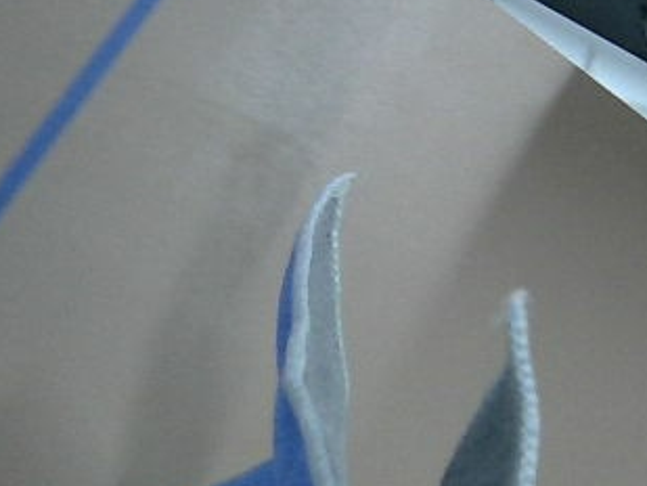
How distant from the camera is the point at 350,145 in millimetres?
501

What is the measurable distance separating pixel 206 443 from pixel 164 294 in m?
0.072

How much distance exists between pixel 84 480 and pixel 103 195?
130 mm

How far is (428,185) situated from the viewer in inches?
20.21

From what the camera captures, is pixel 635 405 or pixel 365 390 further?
pixel 635 405

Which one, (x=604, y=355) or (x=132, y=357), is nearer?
(x=132, y=357)

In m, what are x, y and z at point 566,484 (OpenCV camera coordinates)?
(0.127, 0.126, 0.518)

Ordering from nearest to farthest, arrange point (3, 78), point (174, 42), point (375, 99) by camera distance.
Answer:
point (3, 78)
point (174, 42)
point (375, 99)

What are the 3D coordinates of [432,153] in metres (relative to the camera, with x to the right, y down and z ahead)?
(0.058, -0.048, 0.516)

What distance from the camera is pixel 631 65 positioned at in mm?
676

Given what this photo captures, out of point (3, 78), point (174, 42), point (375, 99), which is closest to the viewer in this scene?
point (3, 78)

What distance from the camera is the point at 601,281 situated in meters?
0.541

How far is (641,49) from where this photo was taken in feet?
2.200

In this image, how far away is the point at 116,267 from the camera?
0.454 m

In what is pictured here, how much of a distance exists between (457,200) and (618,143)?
4.32 inches

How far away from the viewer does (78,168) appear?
45.4cm

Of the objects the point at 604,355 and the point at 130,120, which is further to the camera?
the point at 604,355

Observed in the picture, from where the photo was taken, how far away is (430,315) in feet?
1.653

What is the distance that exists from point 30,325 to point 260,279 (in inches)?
4.37

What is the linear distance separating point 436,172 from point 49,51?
0.681ft

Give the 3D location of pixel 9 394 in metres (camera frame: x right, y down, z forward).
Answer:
(-0.140, 0.068, 0.432)

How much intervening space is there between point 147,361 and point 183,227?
0.066 metres

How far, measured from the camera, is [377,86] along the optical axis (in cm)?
51.1
